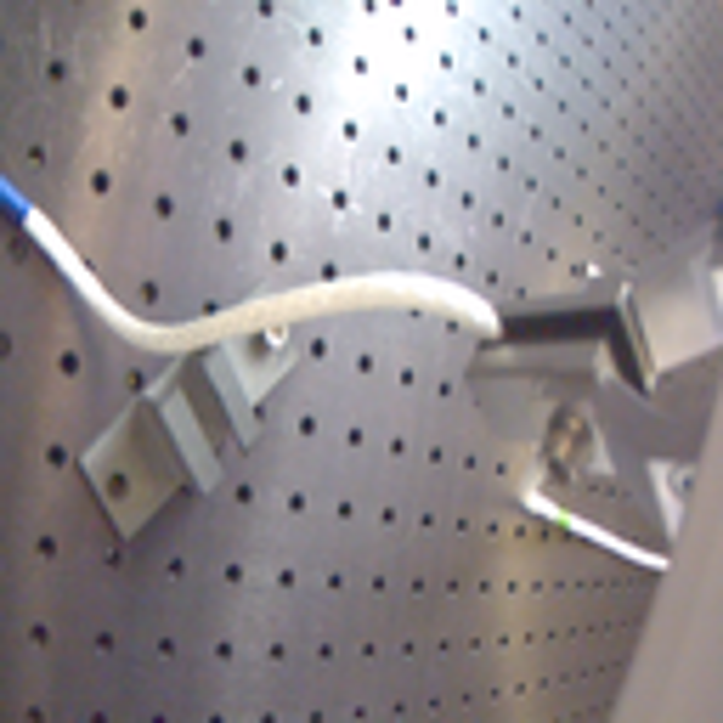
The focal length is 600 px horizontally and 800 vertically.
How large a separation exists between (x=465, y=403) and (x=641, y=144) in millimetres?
246

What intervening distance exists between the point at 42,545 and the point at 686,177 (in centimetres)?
52.3

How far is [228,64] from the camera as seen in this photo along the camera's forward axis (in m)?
0.22

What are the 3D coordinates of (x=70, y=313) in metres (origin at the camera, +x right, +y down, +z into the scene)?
(-0.103, -0.014, 0.189)

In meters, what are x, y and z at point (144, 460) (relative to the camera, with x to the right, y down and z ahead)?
(-0.080, 0.026, 0.203)

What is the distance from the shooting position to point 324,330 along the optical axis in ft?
0.83

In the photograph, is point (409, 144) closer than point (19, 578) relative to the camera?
No

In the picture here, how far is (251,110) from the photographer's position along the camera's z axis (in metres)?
0.23

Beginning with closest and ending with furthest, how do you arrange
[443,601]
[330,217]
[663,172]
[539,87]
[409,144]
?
[330,217] → [409,144] → [443,601] → [539,87] → [663,172]

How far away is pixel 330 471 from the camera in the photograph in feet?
0.84

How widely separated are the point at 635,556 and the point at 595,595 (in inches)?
2.14

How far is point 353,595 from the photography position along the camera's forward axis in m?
0.27

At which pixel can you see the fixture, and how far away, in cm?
[177, 437], 18.6 cm

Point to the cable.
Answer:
(313, 313)

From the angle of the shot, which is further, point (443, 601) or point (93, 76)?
point (443, 601)

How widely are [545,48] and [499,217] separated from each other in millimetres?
98

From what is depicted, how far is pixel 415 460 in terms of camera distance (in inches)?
11.21

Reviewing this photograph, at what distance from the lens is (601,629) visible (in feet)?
1.32

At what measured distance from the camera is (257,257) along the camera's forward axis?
0.760ft
